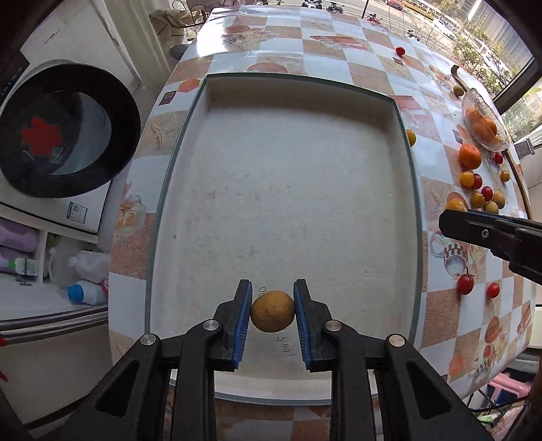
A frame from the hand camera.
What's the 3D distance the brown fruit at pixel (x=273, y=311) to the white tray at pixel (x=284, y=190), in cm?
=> 10.6
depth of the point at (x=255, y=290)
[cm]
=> 16.0
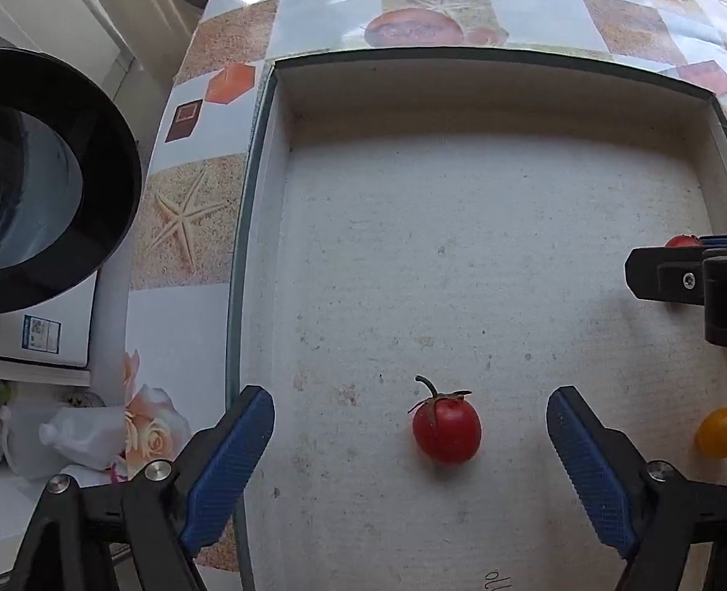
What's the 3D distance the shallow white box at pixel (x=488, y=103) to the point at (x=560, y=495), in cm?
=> 16.6
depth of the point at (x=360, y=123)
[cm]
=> 16.2
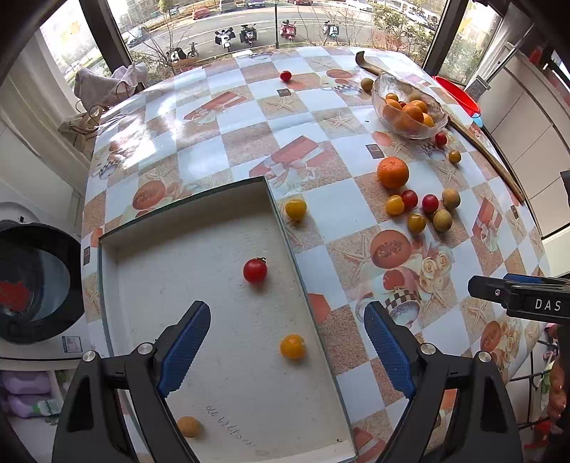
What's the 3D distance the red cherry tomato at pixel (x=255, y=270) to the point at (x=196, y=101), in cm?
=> 31.4
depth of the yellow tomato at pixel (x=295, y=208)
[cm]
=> 21.1
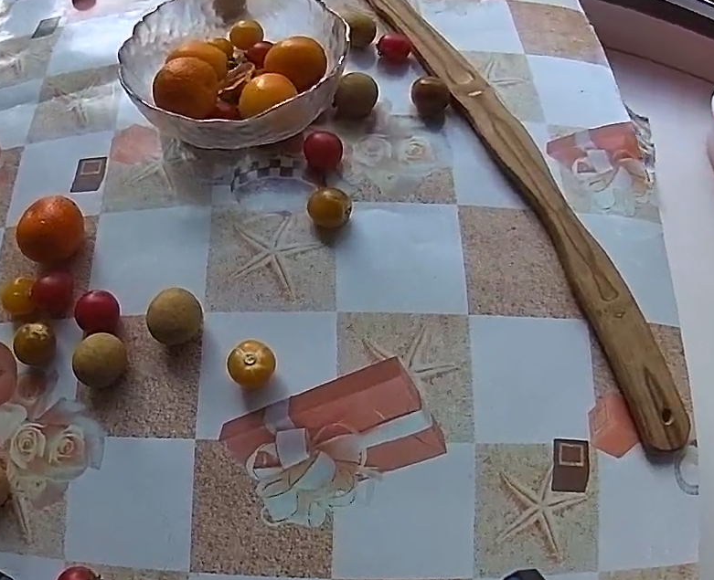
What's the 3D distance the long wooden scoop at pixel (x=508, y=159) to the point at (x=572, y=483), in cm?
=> 17.2
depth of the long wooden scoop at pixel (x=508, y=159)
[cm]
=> 30.2
